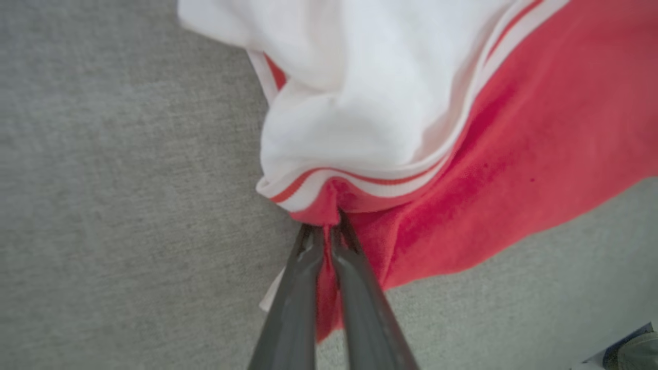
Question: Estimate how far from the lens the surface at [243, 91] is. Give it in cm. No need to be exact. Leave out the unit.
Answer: 10

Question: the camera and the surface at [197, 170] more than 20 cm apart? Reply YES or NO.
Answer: NO.

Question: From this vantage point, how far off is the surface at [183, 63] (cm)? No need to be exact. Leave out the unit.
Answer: 9

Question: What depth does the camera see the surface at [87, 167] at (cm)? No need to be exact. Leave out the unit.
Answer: 9

